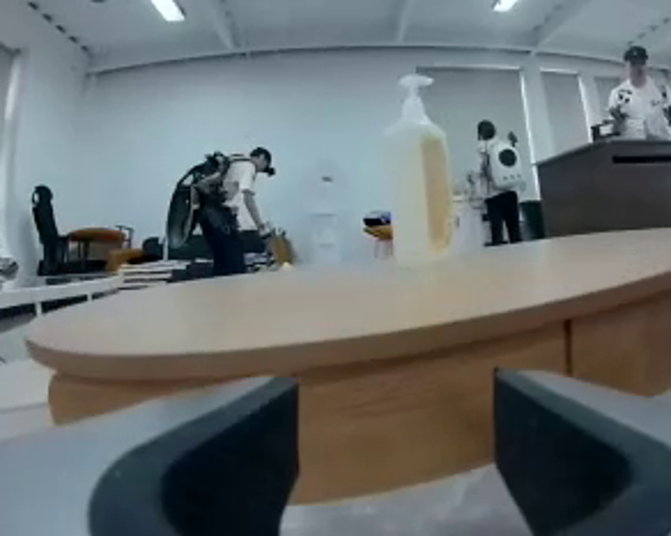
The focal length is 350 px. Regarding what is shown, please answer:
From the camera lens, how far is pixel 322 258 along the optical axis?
345.0 cm

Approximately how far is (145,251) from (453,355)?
3.891 m

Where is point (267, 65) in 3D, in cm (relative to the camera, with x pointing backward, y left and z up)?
(-357.8, 84.9, 227.3)

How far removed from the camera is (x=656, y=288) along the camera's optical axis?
20.6cm

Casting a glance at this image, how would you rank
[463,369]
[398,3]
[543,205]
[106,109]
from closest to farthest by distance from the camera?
[463,369] → [543,205] → [398,3] → [106,109]

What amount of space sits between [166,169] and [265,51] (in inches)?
68.42

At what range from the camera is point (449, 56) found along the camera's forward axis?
3628mm

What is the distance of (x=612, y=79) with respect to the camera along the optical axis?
3.594m

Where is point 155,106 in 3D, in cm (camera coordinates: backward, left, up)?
(-357.9, 212.4, 174.8)

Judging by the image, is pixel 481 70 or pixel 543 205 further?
pixel 481 70

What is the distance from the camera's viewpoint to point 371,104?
3.642 metres

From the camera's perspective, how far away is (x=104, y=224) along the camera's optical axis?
12.001 ft

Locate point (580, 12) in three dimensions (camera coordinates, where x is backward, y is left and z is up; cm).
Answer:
(-249.8, -256.1, 270.2)

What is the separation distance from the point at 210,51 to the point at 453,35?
2867mm

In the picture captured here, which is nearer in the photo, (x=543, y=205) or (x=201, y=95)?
(x=543, y=205)

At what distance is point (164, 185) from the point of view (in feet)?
11.993

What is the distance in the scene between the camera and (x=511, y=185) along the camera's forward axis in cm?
287.0

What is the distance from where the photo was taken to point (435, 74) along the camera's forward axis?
12.037 feet

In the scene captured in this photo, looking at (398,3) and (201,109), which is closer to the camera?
(398,3)

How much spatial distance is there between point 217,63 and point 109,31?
1280 millimetres

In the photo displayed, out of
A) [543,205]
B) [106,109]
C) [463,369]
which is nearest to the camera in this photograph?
[463,369]

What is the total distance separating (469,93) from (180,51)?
3505 mm

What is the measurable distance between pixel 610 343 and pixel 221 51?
432.2 centimetres
